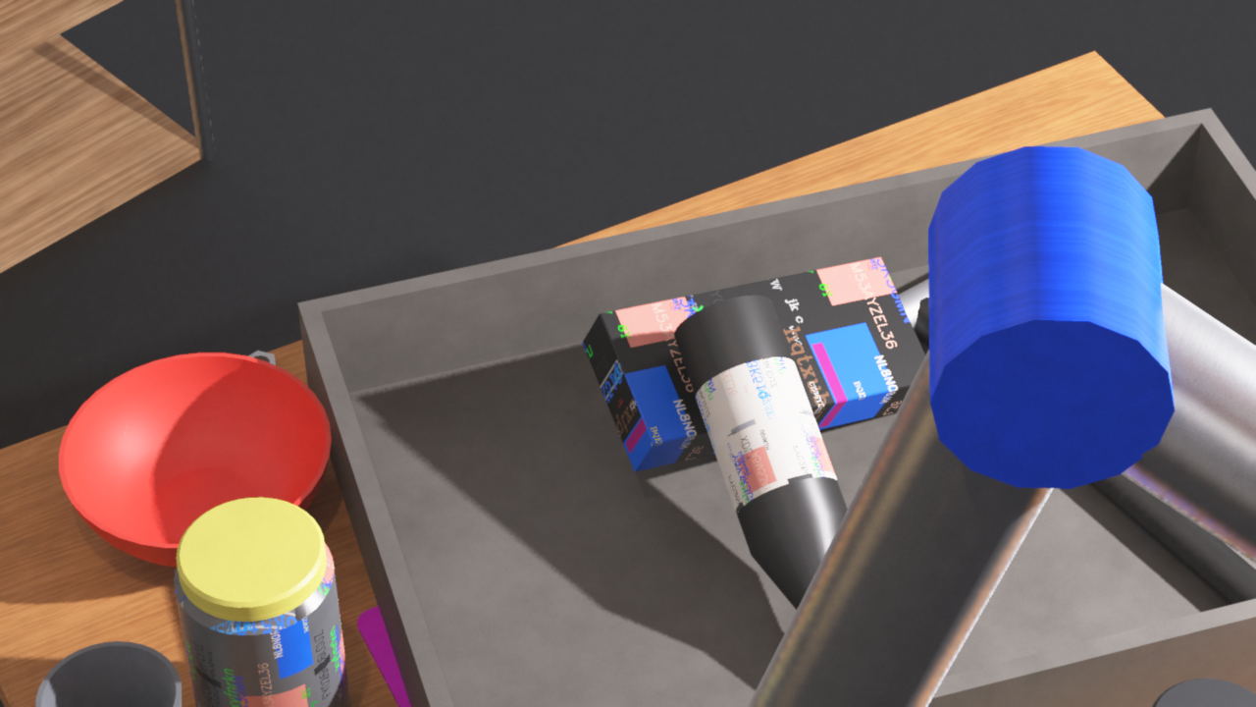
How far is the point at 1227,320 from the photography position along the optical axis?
1.85 meters

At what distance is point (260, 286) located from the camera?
2.79 metres

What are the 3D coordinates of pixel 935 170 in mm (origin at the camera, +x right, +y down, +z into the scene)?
(194, -115, 1843)

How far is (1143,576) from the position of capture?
1693 millimetres

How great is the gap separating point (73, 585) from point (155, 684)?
16.1 cm

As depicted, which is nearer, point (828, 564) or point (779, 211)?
point (828, 564)

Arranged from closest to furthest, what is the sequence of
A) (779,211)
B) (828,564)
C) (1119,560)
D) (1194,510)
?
1. (1194,510)
2. (828,564)
3. (1119,560)
4. (779,211)

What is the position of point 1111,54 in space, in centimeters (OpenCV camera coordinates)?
(49.9, -30.8, 302.2)

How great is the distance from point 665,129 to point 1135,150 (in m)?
1.11

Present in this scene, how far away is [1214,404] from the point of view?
1.01 m

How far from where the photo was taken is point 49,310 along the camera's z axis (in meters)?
2.77

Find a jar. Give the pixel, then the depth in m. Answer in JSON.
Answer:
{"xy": [260, 608], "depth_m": 1.504}

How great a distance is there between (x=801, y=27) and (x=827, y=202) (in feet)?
4.15

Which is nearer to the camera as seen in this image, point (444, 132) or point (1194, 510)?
point (1194, 510)

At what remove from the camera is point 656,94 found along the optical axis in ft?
9.79

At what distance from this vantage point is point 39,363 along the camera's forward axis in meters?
2.71

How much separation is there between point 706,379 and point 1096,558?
25.4 centimetres

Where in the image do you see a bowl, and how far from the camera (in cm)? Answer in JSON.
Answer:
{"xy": [190, 447], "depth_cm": 177.0}

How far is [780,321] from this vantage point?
1.75 meters
